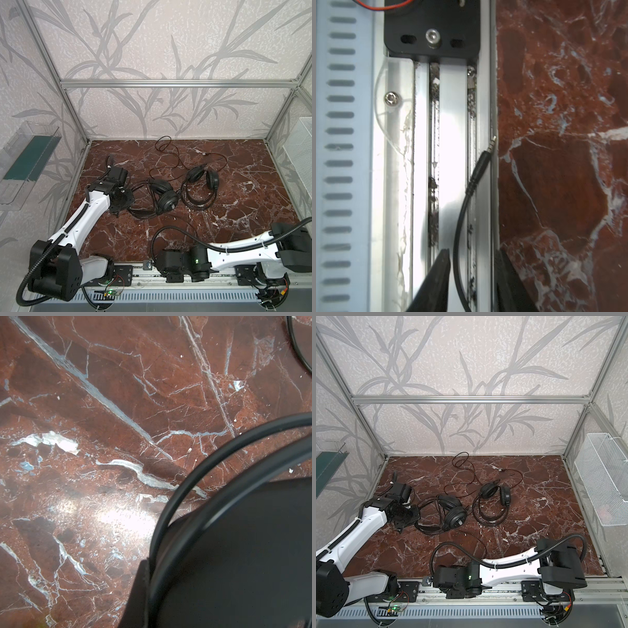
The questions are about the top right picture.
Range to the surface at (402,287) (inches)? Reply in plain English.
Along the camera's viewing axis, the surface at (402,287) is 5.0 inches out.
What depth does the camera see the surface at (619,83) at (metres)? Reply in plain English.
The depth of the surface at (619,83) is 0.162 metres.
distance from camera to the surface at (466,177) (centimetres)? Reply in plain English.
The range from the camera to the surface at (466,177) is 14.0 centimetres.
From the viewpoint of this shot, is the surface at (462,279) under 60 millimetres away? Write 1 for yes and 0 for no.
0
